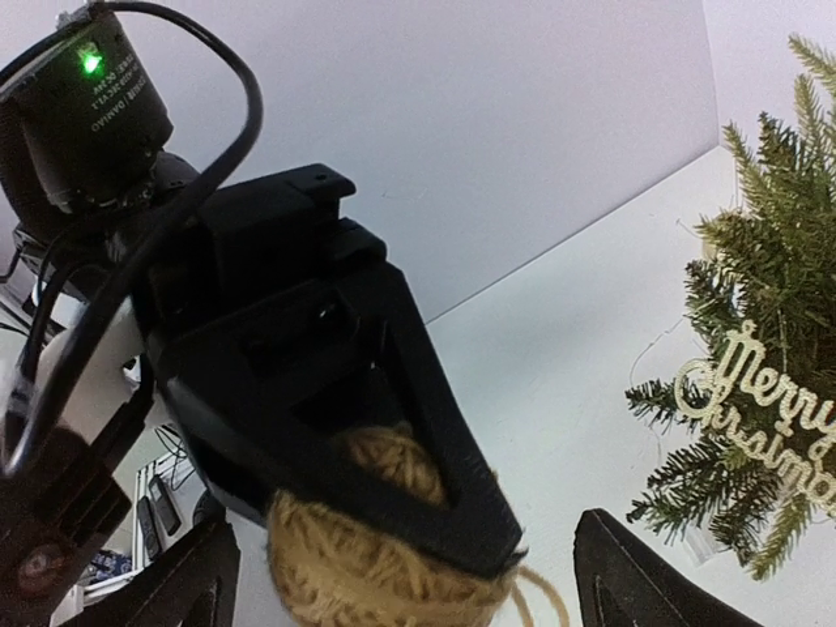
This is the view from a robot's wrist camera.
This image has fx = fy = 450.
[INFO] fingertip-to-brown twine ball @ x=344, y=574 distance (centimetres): 2.4
